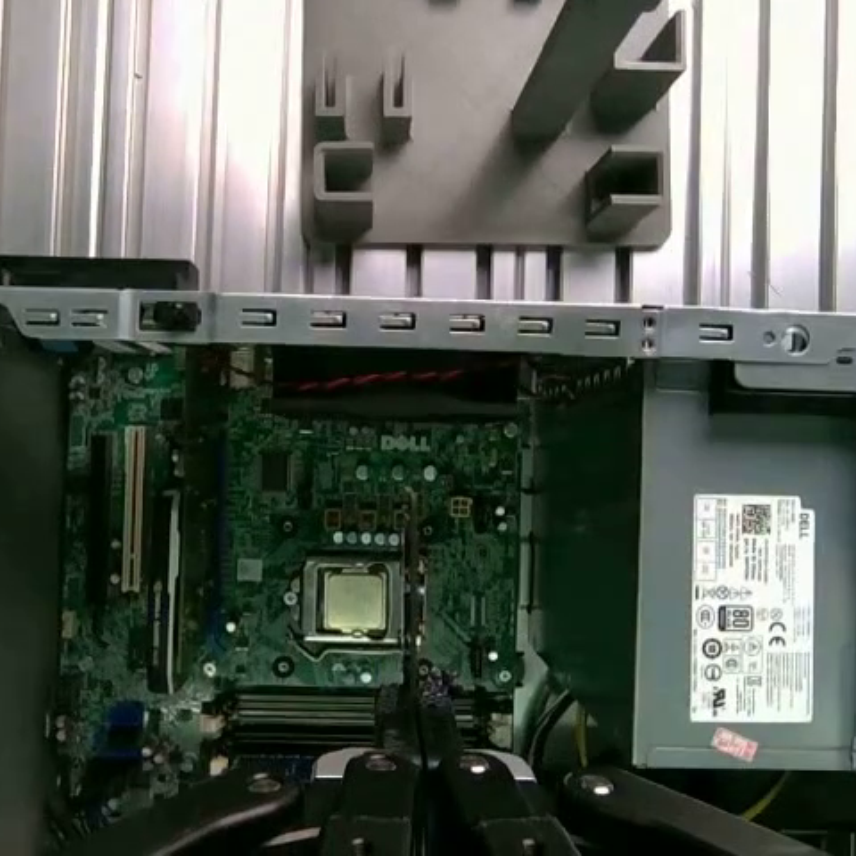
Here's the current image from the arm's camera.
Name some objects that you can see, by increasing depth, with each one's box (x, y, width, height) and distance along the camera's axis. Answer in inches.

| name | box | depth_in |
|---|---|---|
| black RAM module | [146, 490, 36, 204] | 12.1 |
| green computer motherboard | [52, 350, 471, 458] | 14.4 |

